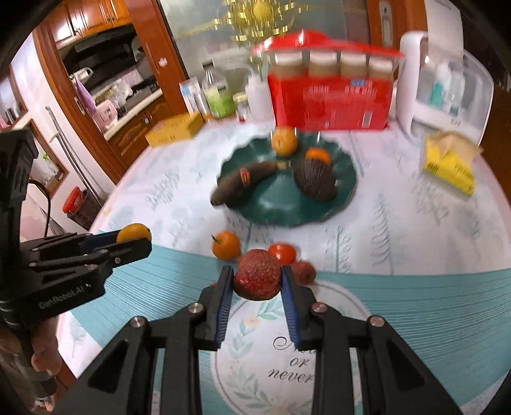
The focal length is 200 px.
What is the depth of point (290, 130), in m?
0.337
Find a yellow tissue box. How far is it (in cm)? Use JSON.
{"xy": [179, 127], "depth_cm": 48.5}
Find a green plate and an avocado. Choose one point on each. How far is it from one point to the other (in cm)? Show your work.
Green plate: pixel (275, 202), depth ≈ 30.4 cm
Avocado: pixel (315, 177), depth ≈ 25.7 cm
Offset across the image ≈ 5.9 cm
Depth offset = 30.4 - 25.7 = 4.7 cm
Straight-line distance = √(offset across the image² + depth offset²) = √(5.9² + 4.7²) = 7.5 cm
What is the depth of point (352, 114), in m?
0.348
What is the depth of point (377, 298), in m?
0.194
